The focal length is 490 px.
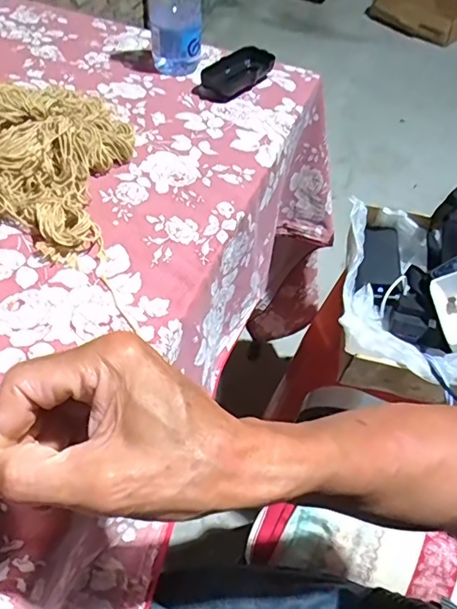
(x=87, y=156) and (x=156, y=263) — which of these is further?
(x=87, y=156)

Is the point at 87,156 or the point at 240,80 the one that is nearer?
the point at 87,156

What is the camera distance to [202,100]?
2.052 ft

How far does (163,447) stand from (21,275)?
0.28 metres

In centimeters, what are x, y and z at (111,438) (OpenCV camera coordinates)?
(-4.9, 5.7, 20.6)

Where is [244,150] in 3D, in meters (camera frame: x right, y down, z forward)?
(0.018, -0.174, 0.552)

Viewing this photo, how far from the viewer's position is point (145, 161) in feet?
1.75

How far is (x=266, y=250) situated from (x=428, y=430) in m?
0.38

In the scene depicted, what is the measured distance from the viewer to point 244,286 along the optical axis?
0.61m

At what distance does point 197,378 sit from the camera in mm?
483

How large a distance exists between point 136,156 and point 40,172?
0.360 feet

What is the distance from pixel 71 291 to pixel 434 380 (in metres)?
0.46

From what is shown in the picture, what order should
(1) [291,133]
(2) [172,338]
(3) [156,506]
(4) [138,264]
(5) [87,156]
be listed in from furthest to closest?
(1) [291,133], (5) [87,156], (4) [138,264], (2) [172,338], (3) [156,506]

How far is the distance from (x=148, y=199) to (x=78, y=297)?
13.6 cm

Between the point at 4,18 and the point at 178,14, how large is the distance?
0.29m

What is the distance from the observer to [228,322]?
618mm

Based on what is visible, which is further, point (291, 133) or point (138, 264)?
point (291, 133)

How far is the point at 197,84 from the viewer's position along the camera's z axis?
2.084ft

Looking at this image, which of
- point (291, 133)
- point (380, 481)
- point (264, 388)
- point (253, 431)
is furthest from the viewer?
point (264, 388)

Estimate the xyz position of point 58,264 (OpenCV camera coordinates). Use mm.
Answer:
(-150, -35, 430)

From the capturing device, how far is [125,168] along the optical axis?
0.52 m

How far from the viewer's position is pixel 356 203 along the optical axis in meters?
0.83

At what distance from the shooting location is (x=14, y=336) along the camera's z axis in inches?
15.05
